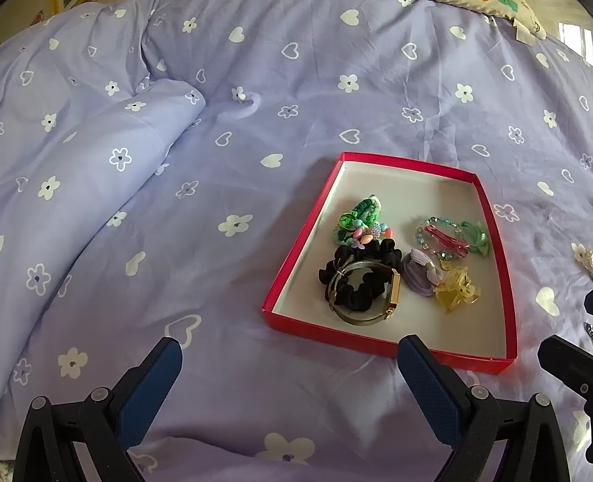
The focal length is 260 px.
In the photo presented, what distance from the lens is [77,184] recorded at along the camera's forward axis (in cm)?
29.6

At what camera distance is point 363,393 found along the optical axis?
160 mm

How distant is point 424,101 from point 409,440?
1.763ft

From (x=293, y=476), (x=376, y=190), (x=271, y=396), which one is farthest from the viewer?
(x=376, y=190)

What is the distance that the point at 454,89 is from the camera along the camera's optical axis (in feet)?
1.27

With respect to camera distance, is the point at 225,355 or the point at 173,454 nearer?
the point at 173,454

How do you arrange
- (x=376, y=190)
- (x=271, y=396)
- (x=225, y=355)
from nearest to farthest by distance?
(x=271, y=396)
(x=225, y=355)
(x=376, y=190)

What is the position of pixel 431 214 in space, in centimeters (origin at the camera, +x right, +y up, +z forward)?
(17.1, 3.6, 29.7)

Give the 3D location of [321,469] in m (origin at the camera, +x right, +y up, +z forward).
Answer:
(0.016, -0.136, 0.111)

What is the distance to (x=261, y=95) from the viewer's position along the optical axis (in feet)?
1.65

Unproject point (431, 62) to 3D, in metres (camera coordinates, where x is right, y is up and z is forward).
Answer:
(0.268, 0.362, 0.375)

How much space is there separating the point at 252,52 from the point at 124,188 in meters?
0.38

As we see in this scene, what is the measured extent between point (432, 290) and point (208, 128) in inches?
20.60

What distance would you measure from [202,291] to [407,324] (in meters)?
0.20

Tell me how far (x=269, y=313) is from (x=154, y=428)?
14.0 cm

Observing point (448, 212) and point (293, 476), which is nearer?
point (293, 476)

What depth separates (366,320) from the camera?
0.20 meters

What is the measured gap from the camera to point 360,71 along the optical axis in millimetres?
431

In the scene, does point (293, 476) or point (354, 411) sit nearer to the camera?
point (293, 476)

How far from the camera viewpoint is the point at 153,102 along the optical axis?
433mm

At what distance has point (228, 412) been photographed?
15.8cm

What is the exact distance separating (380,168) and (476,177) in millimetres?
150

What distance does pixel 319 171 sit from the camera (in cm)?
38.1
